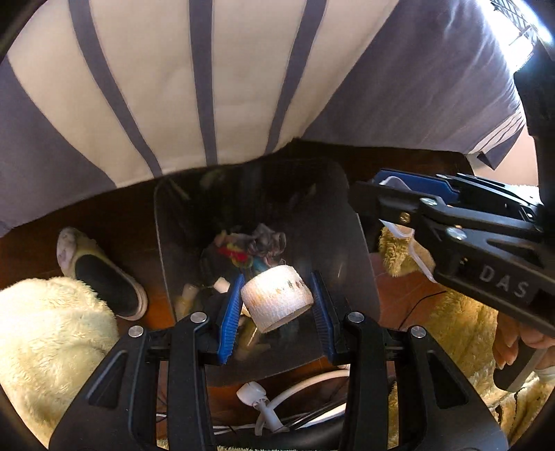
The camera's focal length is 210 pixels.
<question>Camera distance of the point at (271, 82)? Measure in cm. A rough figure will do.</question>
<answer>11 centimetres</answer>
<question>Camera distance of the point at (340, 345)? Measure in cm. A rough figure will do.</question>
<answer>6 centimetres</answer>
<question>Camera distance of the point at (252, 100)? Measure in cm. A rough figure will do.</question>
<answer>12 centimetres</answer>
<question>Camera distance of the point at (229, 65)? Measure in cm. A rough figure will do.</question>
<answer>9 centimetres</answer>
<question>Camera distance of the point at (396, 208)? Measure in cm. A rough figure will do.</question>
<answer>8 centimetres</answer>
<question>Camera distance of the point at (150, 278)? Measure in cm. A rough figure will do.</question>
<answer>34 centimetres</answer>
